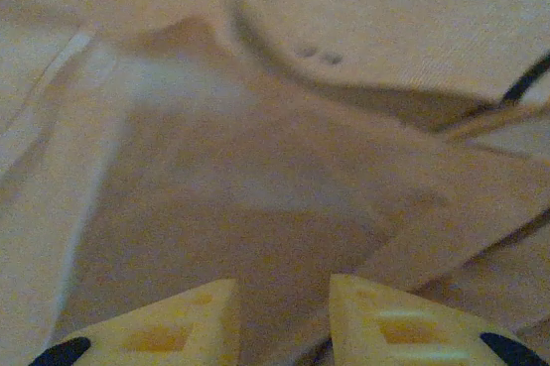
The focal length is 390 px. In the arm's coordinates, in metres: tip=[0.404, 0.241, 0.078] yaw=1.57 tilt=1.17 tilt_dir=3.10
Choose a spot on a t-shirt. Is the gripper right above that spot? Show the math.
T-shirt: pixel (279, 159)
Where the gripper would land: (266, 357)
Gap right in the image: about 0.005 m
Gap up in the image: about 0.091 m
Image right, in the arm's axes = (cos(yaw), sin(yaw)) = (cos(1.57), sin(1.57)) = (0.001, 1.000)
Image up, in the arm's axes = (-sin(yaw), cos(yaw)) = (-1.000, 0.001)
Move = gap right * image right + gap up * image up = 0.005 * (0.001, 1.000) + 0.091 * (-1.000, 0.001) = (-0.091, 0.005) m
New position = tip + move = (0.404, 0.241) + (-0.091, 0.005) = (0.313, 0.246) m
Length of the move = sqrt((-0.091)^2 + 0.005^2) = 0.091 m
Lined up (within 0.02 m)? 0.091 >= 0.02, so no
